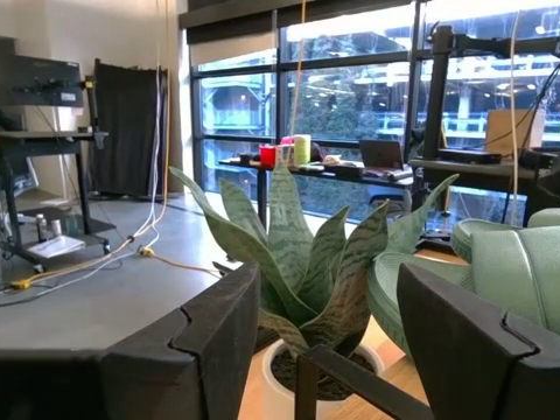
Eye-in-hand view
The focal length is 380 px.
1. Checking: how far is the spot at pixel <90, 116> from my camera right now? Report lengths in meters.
Roughly 2.538 meters.
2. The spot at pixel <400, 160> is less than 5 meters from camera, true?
Yep.
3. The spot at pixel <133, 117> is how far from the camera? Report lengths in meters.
Looks like 3.971 meters.
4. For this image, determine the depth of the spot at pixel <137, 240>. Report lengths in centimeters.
It's about 312.9 centimeters away.
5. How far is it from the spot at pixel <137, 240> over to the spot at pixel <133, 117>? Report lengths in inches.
My estimate is 59.6 inches.
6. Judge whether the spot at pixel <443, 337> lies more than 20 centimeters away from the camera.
Nope.
